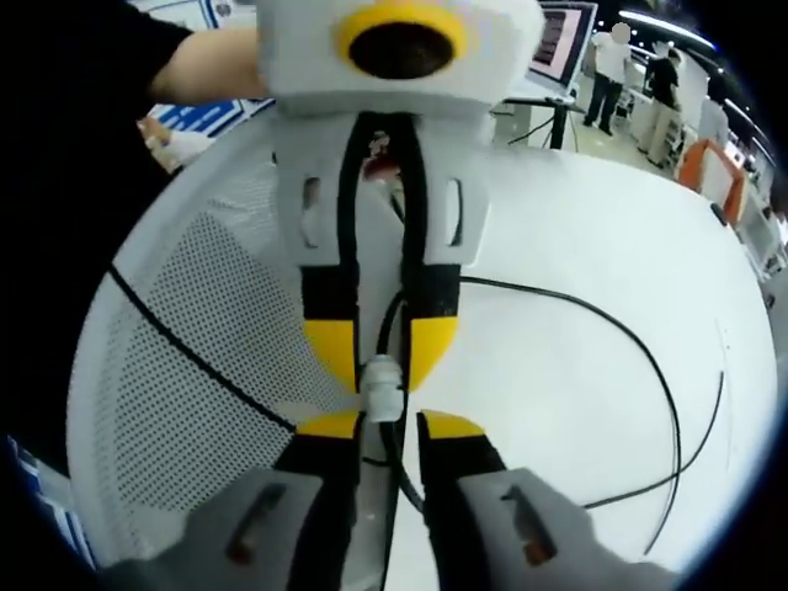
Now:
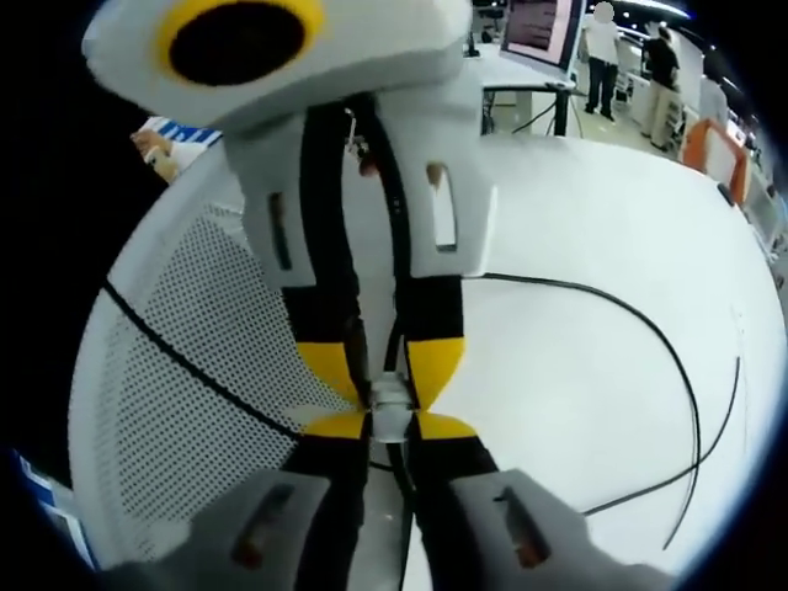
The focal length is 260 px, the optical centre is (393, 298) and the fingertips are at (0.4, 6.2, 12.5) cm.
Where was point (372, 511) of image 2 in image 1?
[363, 511]
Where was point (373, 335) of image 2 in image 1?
[367, 321]
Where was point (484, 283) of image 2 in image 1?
[474, 288]
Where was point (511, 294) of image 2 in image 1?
[499, 300]
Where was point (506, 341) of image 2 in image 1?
[492, 343]
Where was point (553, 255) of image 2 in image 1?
[541, 264]
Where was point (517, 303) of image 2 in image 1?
[504, 308]
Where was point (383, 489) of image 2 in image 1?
[373, 487]
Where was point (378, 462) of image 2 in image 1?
[370, 456]
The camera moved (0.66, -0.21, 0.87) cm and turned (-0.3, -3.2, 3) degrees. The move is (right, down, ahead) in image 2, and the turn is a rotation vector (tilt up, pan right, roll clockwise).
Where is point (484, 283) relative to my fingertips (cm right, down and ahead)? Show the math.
Same point in image 1: (474, 288)
Lens distortion: small
Corrected for the turn = (474, 288) rotated by (0.3, 3.2, -3) degrees = (490, 282)
Disparity in x = 490 - 484 = 6 px, too small to triangulate
Depth ≈ 27.6 cm
Right of the camera ≈ 10.1 cm
Down from the camera ≈ -1.6 cm
Offset = (right, down, depth) - fingertips = (10.1, -1.6, 27.6) - (0.4, 6.2, 12.5) = (9.7, -7.8, 15.1) cm
Between the fingers? no
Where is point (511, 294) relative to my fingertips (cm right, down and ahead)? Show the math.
Same point in image 1: (499, 300)
Lens distortion: small
Corrected for the turn = (499, 300) rotated by (0.3, 3.2, -3) degrees = (516, 293)
Disparity in x = 516 - 511 = 5 px, too small to triangulate
Depth ≈ 26.1 cm
Right of the camera ≈ 12.8 cm
Down from the camera ≈ -0.3 cm
Offset = (right, down, depth) - fingertips = (12.8, -0.3, 26.1) - (0.4, 6.2, 12.5) = (12.4, -6.5, 13.6) cm
Between the fingers? no
